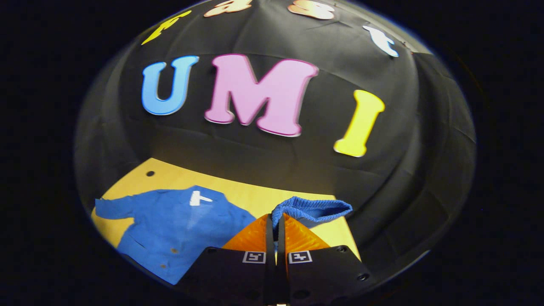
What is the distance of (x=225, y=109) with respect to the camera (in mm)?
440

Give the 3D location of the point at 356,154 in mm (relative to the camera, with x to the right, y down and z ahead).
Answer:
(377, -10, 530)

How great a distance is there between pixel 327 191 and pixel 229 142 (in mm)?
565

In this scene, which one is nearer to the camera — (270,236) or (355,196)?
(270,236)

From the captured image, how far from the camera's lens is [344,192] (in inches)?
26.50

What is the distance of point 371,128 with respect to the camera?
1.491 feet

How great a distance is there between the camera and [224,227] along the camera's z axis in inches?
14.77

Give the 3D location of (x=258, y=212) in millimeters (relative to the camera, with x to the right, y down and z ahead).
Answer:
(-57, 252, 499)

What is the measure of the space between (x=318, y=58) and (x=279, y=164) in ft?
1.651

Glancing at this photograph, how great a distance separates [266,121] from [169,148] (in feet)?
1.785

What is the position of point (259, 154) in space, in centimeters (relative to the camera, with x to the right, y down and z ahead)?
(-5.3, -0.7, 55.3)

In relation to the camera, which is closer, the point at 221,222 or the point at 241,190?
the point at 221,222

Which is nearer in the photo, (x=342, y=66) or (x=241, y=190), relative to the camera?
(x=342, y=66)

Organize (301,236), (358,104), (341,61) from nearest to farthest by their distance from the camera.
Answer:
(301,236)
(341,61)
(358,104)

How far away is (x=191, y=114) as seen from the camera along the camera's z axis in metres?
0.457

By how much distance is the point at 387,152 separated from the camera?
20.12 inches

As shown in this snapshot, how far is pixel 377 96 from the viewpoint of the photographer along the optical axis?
0.379m

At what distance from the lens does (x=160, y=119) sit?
46.3 cm

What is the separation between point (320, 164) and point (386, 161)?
1.310 feet

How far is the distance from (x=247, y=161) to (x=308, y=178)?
0.296 meters

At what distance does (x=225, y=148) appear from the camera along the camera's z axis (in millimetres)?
544

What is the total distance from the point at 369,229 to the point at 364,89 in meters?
0.888

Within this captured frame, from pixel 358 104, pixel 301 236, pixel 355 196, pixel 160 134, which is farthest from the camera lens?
pixel 355 196
